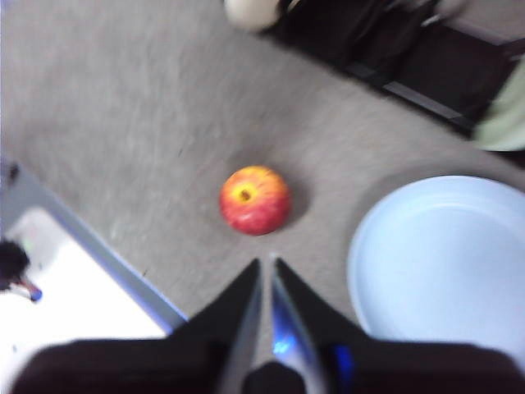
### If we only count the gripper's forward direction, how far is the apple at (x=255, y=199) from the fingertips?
8.9 inches

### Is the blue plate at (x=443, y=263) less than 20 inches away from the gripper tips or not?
Yes

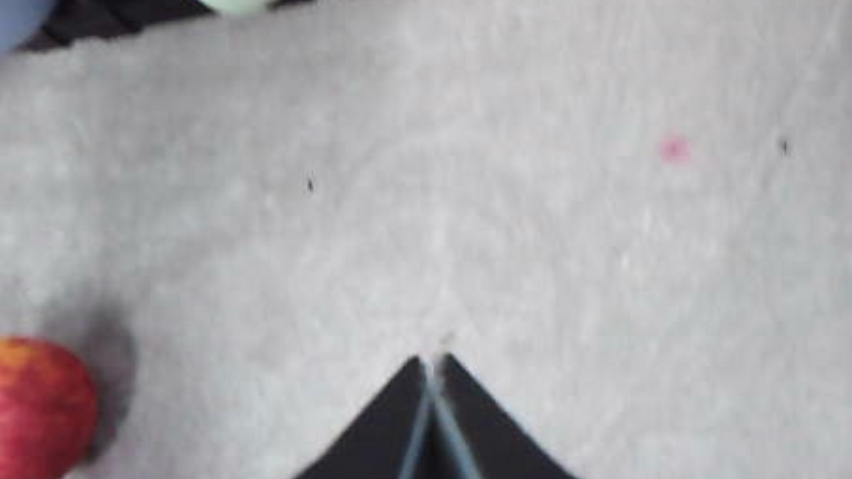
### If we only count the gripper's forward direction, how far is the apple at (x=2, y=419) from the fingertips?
7.6 inches

